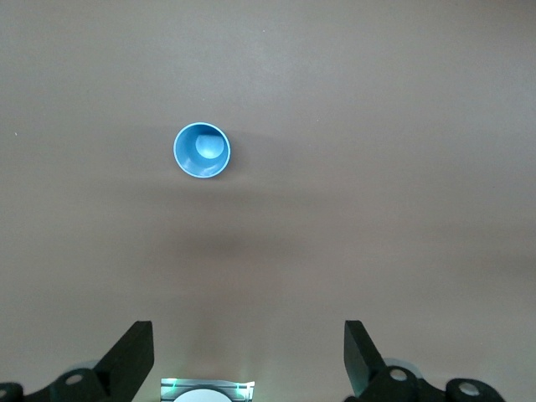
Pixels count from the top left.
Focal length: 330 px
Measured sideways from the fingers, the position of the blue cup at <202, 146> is 11 cm to the left.
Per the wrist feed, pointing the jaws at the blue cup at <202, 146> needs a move up.
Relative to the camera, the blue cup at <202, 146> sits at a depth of 56 cm.
